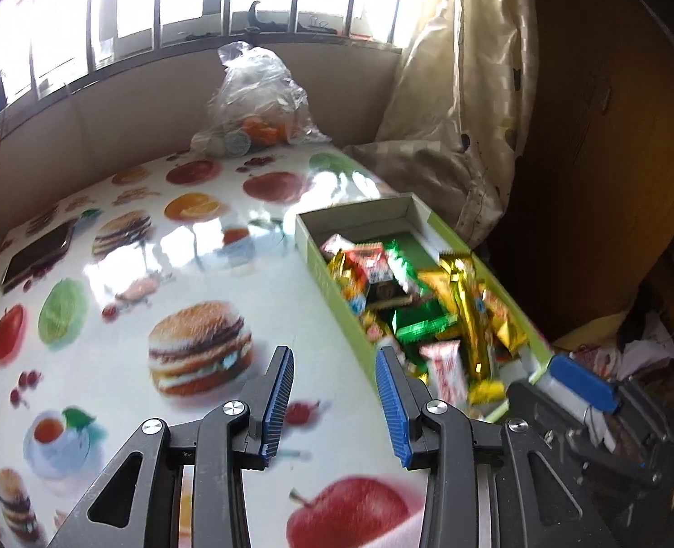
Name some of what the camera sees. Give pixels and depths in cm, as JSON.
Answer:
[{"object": "bare tablecloth", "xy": [108, 297], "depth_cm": 21.4}]

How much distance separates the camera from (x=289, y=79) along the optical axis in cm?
35.3

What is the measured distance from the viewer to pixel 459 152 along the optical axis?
57.8 centimetres

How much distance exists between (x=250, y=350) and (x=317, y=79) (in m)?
0.59

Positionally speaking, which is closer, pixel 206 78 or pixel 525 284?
pixel 206 78

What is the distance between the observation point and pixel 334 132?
0.63m

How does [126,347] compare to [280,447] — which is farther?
[126,347]

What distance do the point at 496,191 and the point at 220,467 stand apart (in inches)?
26.80

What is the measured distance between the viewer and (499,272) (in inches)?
32.60

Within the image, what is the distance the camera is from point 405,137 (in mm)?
645

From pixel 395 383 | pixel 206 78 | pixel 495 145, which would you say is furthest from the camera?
pixel 495 145

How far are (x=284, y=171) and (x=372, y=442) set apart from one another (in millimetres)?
373

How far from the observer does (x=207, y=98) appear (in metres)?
0.42

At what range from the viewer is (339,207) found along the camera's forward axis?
0.931 ft

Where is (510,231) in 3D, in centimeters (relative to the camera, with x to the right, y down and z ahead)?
(55.8, -14.2, 76.8)

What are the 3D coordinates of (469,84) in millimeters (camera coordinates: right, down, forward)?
(290, -416, 455)

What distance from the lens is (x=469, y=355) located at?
0.19m

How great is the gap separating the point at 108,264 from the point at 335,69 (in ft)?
1.97
